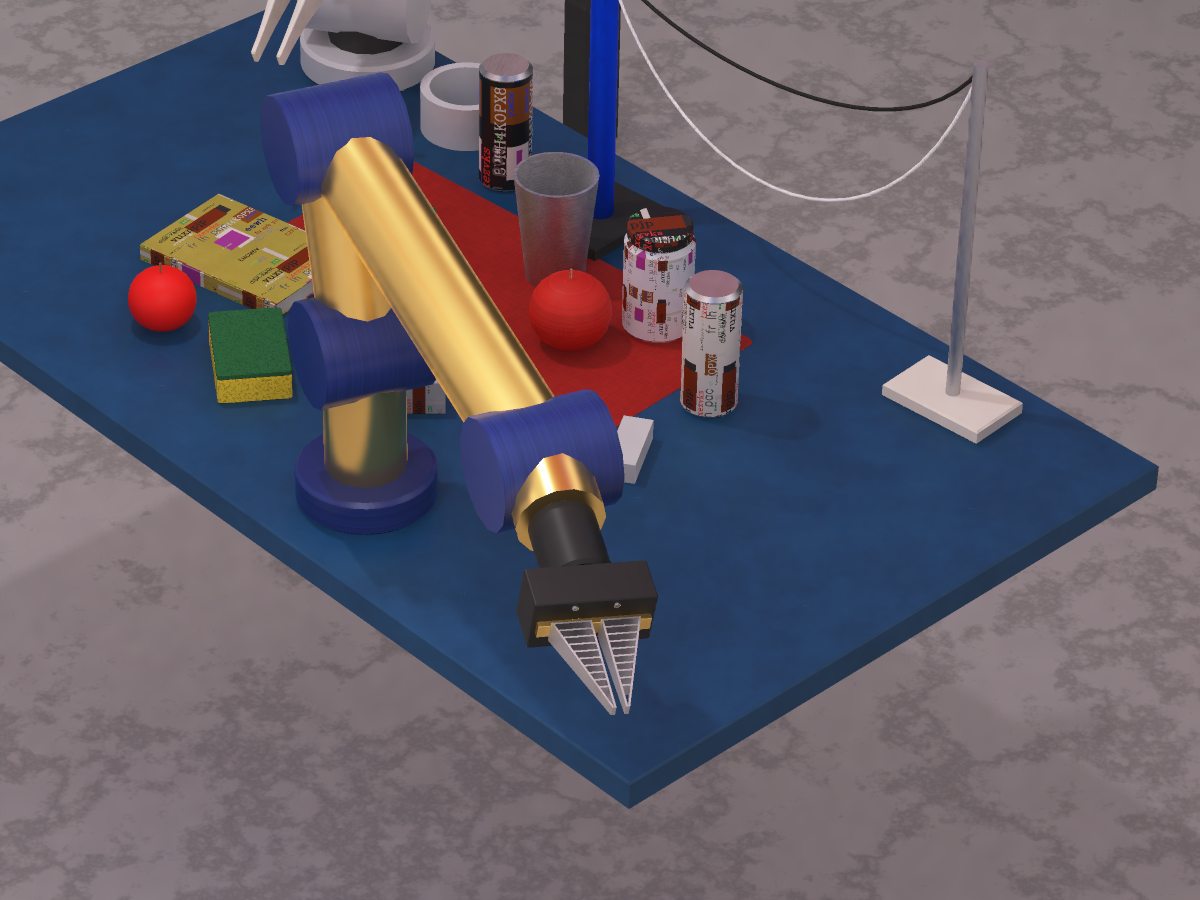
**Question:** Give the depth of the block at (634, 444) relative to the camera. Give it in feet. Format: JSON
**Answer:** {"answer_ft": 12}

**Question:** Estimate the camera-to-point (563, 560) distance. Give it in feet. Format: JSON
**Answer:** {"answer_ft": 10}

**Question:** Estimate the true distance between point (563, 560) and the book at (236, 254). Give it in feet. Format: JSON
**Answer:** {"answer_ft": 3}

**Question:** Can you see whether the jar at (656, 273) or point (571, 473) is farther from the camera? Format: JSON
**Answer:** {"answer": "jar at (656, 273)"}

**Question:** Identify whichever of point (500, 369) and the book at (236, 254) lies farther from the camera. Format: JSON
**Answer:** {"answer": "book at (236, 254)"}

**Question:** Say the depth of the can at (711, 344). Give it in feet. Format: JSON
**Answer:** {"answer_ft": 12}

